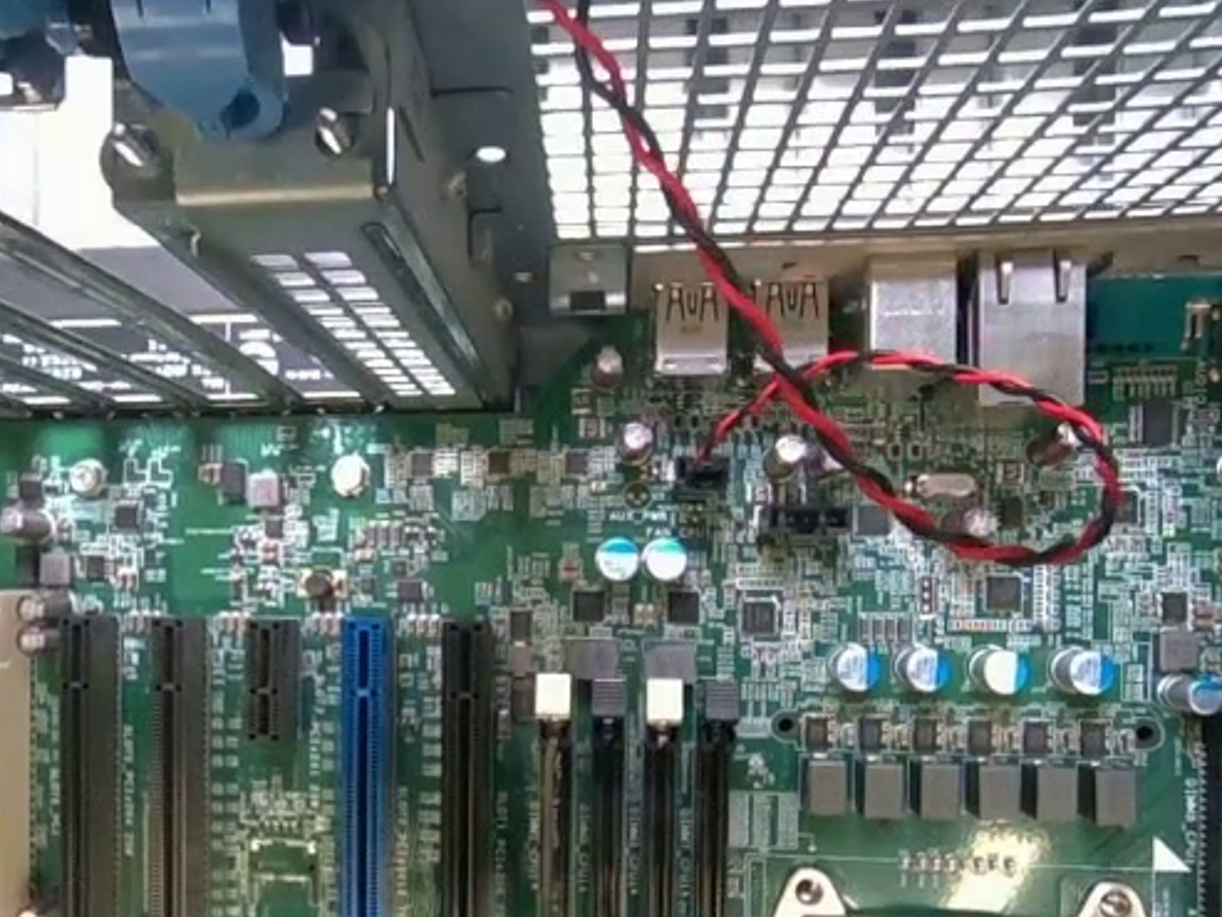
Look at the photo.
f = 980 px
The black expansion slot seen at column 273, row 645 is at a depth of 0.197 m.
